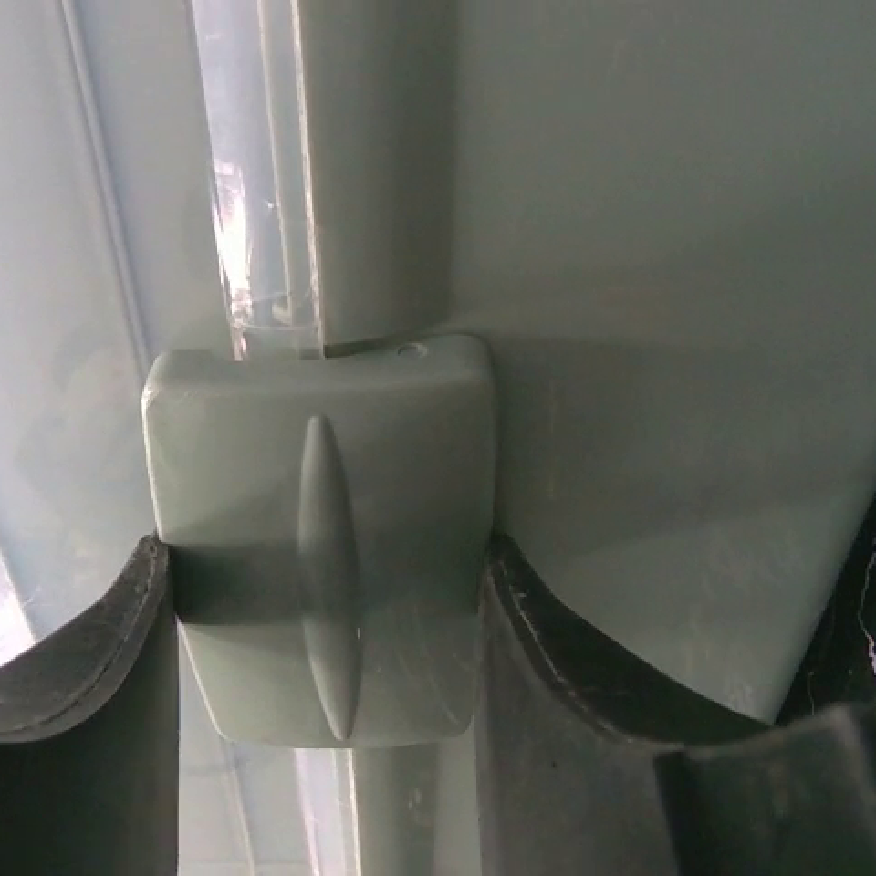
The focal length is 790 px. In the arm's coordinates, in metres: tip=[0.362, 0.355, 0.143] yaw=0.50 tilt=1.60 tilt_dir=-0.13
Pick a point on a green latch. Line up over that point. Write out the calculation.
Green latch: at (323, 475)
Where the gripper would land: (308, 539)
Error right in the picture ≈ -0.027 m
Error up in the picture ≈ -0.020 m (as if seen from straight overhead; perspective puts the point's pixel above the landing spot)
Picture right, in the arm's axes = (cos(yaw), sin(yaw)) = (cos(0.50), sin(0.50)) = (0.878, 0.479)
Picture up, in the arm's axes = (-sin(yaw), cos(yaw)) = (-0.479, 0.878)
Move = error right × picture right + error up × picture up = -0.027 × (0.878, 0.479) + (-0.020) × (-0.479, 0.878) = (-0.014, -0.030) m
New position = tip + move = (0.362, 0.355) + (-0.014, -0.030) = (0.348, 0.325) m
Distance to move = √((-0.014)² + (-0.030)²) = 0.033 m
Already lined up (within 0.02 m)? 0.033 ≥ 0.02, so no
